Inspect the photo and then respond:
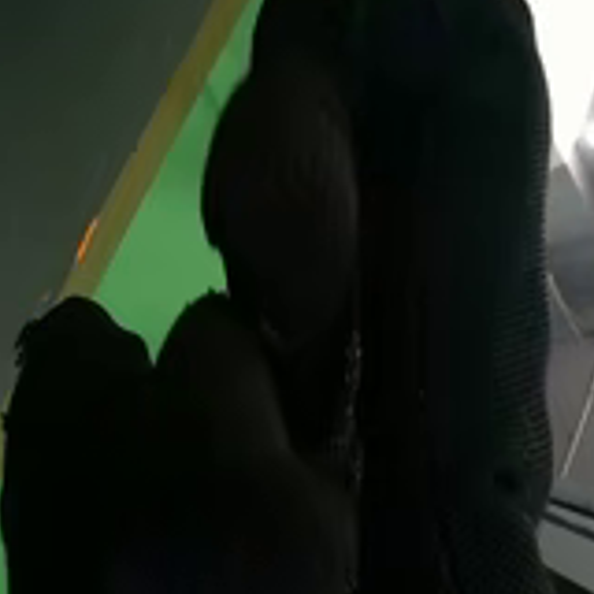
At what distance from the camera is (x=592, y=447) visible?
8.401 feet

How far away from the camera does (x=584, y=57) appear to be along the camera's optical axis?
2665 mm

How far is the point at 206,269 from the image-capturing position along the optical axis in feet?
4.054

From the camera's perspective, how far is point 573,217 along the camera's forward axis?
290.4 centimetres

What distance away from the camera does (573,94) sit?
8.578 feet

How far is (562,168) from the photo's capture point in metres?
2.846

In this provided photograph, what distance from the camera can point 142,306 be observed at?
1.147 m

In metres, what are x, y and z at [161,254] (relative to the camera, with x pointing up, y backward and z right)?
(0.069, -1.180, -0.391)

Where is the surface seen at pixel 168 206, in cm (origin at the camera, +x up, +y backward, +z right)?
(14.9, -119.9, -37.4)

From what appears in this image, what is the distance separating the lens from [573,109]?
102.72 inches

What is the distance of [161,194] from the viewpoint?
119.0cm
